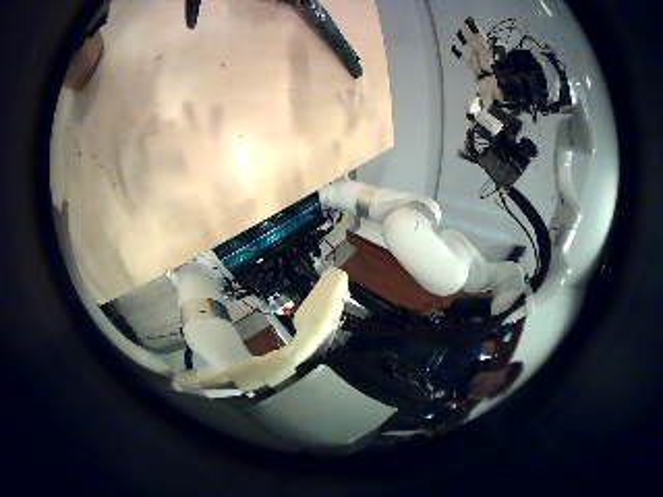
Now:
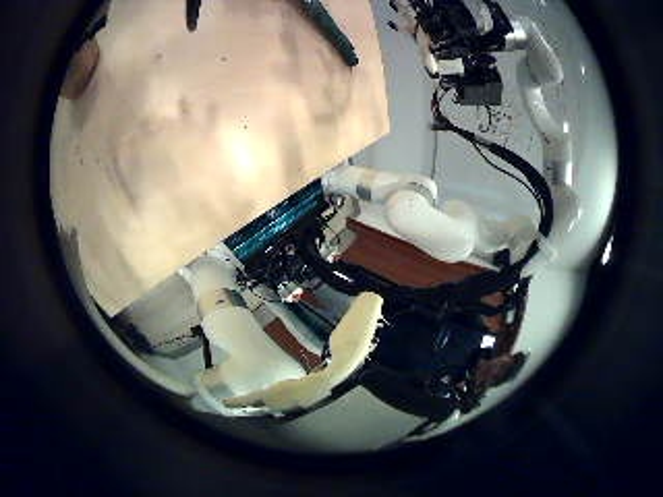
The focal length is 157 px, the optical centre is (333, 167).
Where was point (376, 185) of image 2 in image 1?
[376, 201]
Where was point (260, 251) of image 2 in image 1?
[250, 262]
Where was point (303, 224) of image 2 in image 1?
[297, 238]
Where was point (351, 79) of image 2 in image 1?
[354, 92]
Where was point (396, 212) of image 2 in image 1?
[393, 232]
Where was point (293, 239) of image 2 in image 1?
[286, 252]
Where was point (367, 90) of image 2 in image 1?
[371, 104]
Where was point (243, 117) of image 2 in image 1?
[239, 125]
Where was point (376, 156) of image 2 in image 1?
[378, 170]
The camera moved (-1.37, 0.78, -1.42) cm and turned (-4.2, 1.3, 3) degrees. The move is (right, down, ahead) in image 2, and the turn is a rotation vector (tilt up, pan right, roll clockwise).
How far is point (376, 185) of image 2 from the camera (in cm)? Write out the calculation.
Same point in image 1: (376, 201)
Lens distortion: small
Corrected for the turn = (376, 201) rotated by (4.2, -1.3, -3) degrees = (373, 187)
Shift in x = 373 − 376 = -3 px, too small to triangulate
Estimated depth ≈ 40.2 cm
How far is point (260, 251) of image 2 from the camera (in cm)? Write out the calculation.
Same point in image 1: (250, 262)
Lens distortion: too large to triangulate
Estimated depth ≈ 37.4 cm
